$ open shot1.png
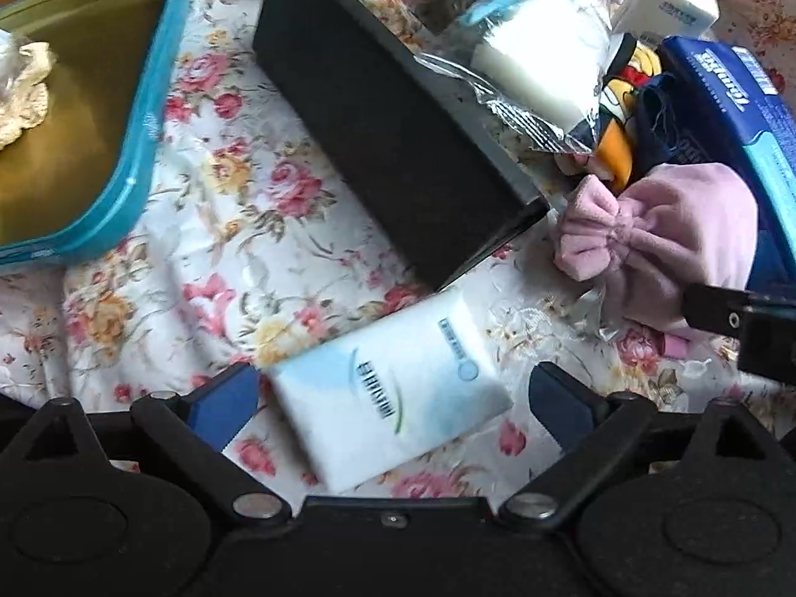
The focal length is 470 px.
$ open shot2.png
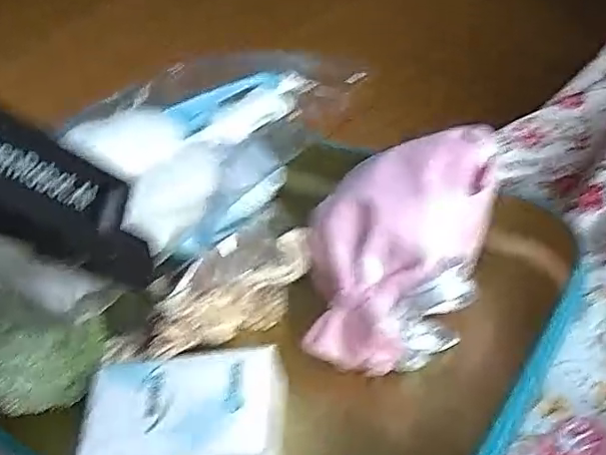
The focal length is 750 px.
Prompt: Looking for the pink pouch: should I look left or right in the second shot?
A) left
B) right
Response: B)

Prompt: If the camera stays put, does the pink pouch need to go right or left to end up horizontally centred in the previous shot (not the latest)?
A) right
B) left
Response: B)

